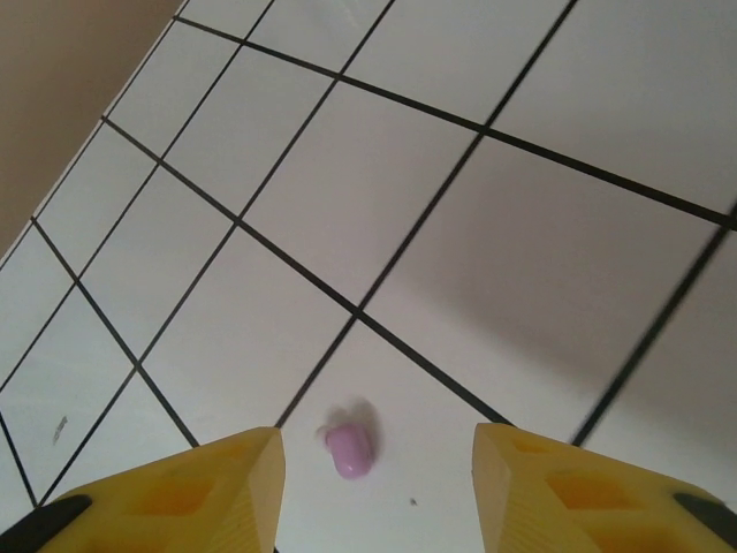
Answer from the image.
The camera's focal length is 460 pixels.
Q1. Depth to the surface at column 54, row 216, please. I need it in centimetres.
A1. 35.2cm, roughly.

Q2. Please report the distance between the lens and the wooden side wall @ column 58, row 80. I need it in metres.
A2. Estimated at 0.394m.

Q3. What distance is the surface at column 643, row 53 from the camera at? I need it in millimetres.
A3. Looks like 183mm.

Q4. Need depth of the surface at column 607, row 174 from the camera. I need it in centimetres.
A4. About 17.5cm from the camera.

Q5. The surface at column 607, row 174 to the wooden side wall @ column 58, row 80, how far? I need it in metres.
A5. roughly 0.446m

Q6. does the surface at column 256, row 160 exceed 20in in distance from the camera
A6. No

